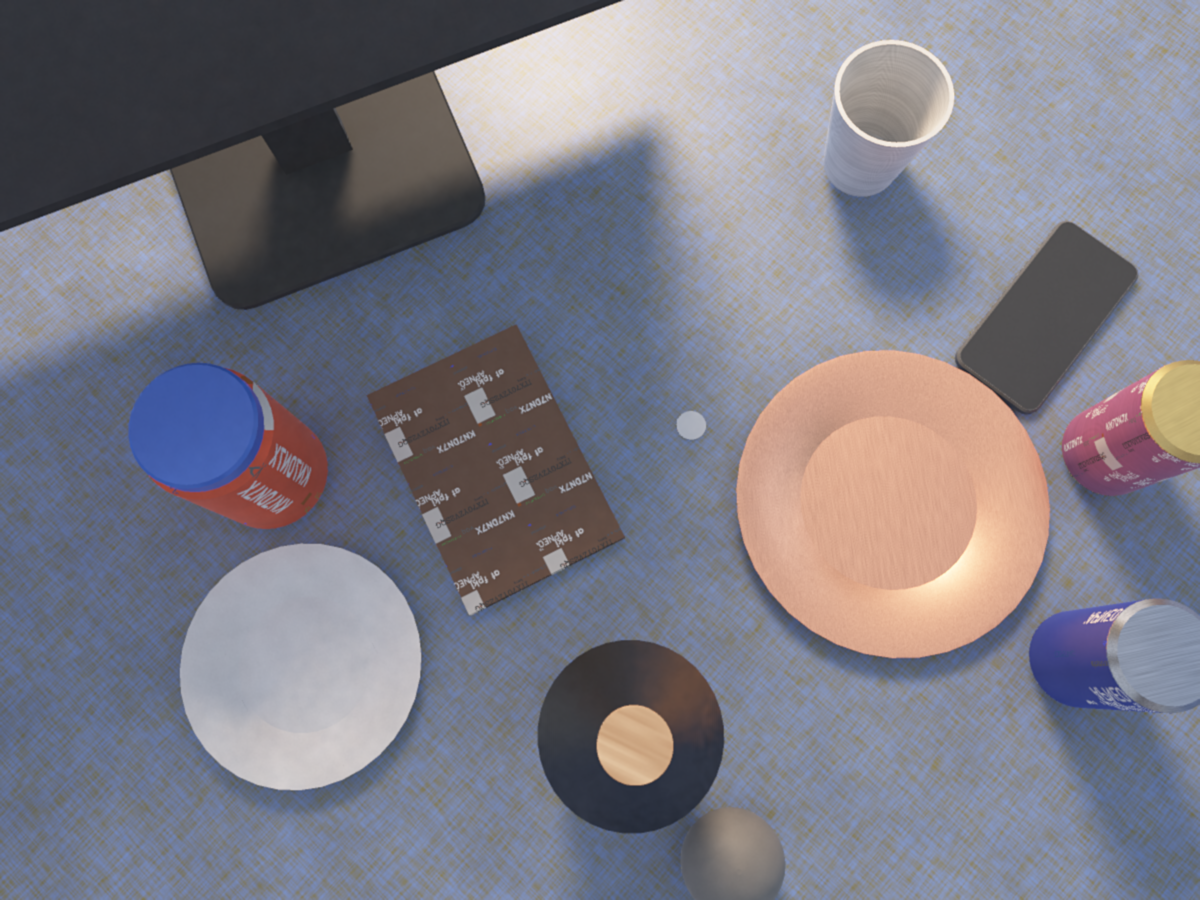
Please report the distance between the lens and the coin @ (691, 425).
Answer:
747 mm
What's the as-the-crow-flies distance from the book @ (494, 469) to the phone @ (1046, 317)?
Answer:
425 mm
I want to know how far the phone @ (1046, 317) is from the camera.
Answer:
757 mm
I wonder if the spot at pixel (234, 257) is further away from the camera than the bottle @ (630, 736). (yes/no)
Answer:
yes
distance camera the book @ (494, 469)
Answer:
733 mm
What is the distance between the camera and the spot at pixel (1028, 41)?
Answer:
817 mm
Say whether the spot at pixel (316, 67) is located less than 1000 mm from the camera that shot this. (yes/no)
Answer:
yes
